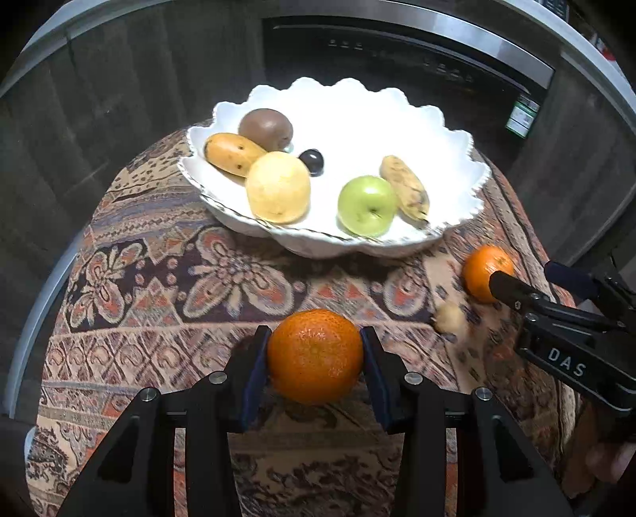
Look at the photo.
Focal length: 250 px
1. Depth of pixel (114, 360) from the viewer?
13.9 cm
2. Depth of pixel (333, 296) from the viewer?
17.8 cm
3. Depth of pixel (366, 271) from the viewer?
19.0 cm
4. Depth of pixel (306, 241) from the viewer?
12.7 cm
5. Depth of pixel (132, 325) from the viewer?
15.5 cm
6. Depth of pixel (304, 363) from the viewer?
9.1 cm
